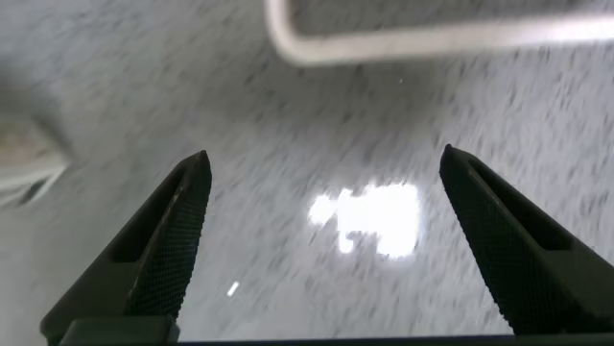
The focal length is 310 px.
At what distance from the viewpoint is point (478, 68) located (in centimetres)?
15.6

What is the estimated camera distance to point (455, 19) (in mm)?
151

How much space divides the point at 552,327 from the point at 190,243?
0.312ft

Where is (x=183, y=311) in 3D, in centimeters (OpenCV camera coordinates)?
(-8.4, 9.9, 21.9)

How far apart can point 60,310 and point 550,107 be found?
208 millimetres

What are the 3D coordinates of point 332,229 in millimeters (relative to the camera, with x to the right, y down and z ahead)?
(19, 35, 188)

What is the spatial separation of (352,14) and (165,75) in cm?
10.8

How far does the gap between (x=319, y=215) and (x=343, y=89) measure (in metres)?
0.074

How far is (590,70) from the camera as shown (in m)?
0.150

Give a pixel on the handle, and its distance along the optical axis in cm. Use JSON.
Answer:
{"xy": [432, 38], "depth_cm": 11.6}

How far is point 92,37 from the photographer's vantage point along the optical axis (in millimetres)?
176

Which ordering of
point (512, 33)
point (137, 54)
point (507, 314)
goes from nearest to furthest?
point (507, 314), point (512, 33), point (137, 54)

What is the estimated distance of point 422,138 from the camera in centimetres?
16.8

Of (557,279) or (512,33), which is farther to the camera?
(512,33)

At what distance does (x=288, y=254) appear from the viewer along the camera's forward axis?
0.197 metres

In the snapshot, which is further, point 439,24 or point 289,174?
point 289,174

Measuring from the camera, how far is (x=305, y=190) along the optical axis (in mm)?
184

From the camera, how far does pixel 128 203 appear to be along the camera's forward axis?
201 millimetres
